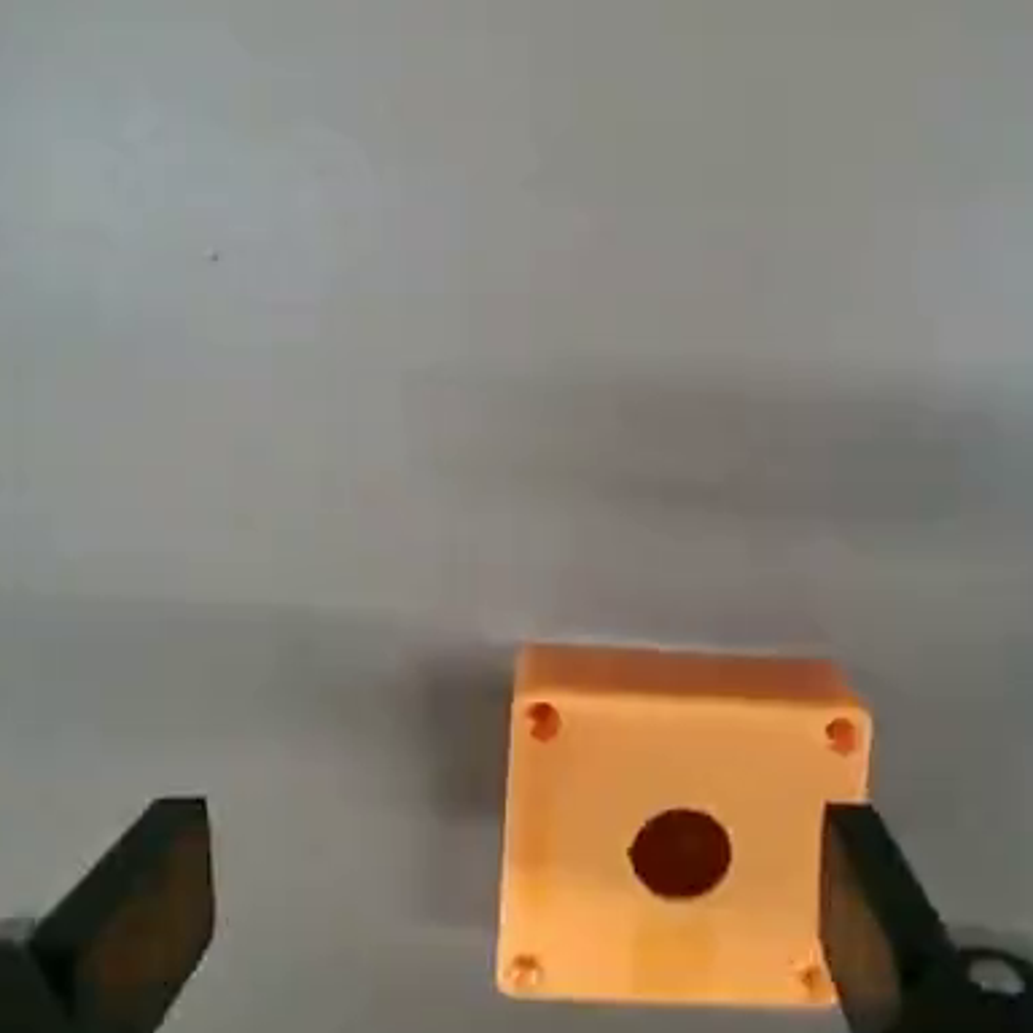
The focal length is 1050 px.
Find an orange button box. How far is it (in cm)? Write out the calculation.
Position in the image: (681, 827)
Edges: (675, 1003), (695, 653)
Apparent span = sqrt((695 - 675)^2 + (1003 - 653)^2) = 351 px
Actual span ≈ 7.5 cm
Depth = focal length * actual span / apparent span = 1050 * 7.5 / 351 = 22.4 cm
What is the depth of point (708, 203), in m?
0.233
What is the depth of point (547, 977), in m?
0.223
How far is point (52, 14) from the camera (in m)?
0.222
